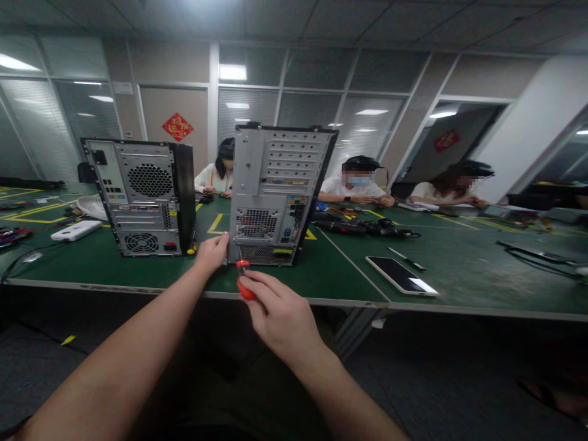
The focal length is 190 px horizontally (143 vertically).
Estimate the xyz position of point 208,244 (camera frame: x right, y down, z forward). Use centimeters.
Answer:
(-19.5, 7.4, 41.0)

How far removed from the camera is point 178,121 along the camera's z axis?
8.419ft

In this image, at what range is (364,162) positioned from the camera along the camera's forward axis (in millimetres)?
1473

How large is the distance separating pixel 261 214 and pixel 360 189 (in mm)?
1391

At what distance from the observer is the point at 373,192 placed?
1656 mm

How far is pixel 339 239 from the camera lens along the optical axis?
770mm

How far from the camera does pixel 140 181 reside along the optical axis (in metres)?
0.340

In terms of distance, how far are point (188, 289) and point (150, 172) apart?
1.048 feet

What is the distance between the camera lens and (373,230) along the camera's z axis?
2.824 feet

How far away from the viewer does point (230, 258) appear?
46.6 cm

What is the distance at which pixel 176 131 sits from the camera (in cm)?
266.5

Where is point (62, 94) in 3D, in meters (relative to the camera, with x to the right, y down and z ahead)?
(-3.247, -2.438, 2.076)

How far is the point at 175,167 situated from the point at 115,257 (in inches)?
14.11

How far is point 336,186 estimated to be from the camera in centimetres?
164.6

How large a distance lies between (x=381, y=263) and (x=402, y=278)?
0.076 m

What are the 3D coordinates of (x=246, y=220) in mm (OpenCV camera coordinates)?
(-106, -1, 425)

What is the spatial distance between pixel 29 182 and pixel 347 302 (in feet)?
6.047
